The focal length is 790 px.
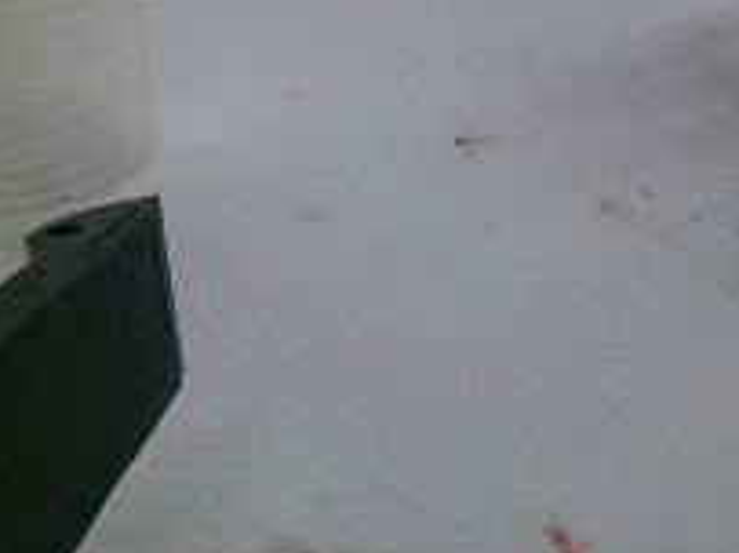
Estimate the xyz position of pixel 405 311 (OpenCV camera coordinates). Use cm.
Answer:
(0.9, 0.8, 18.6)

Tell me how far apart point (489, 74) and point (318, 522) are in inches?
7.39

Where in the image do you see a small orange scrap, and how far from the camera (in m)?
(566,551), 0.141 m

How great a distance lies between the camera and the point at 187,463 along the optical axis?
15.4 cm

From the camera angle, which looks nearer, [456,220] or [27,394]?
[27,394]

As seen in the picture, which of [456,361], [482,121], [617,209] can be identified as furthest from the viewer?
[482,121]

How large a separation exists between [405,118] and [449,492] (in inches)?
5.47

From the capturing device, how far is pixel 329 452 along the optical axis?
0.513 ft

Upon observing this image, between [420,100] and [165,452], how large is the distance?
0.154 m

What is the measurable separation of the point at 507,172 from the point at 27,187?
0.128 m

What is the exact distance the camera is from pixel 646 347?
18.0 cm

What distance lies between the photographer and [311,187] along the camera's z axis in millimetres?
223

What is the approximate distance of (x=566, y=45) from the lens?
30.5 cm

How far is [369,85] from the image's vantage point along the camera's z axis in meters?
0.270

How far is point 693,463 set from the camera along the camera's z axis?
0.511 feet

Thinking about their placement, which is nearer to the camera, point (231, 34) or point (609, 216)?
point (609, 216)

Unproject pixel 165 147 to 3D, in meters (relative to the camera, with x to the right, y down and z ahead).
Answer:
(-0.058, -0.038, 0.235)

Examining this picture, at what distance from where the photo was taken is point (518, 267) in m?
0.200
